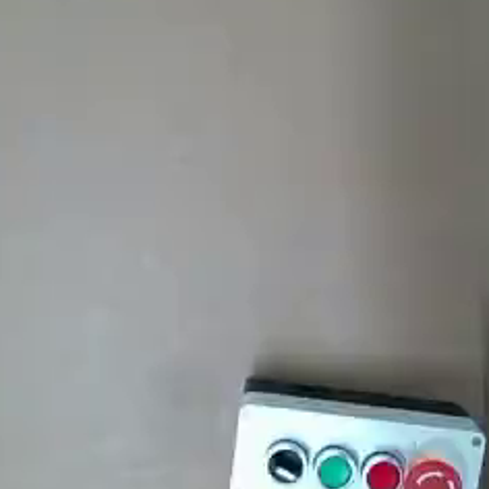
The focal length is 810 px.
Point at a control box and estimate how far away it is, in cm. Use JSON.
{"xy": [332, 450], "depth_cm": 54.5}
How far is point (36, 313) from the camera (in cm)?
60.0
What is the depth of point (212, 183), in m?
0.585
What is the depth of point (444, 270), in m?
0.598
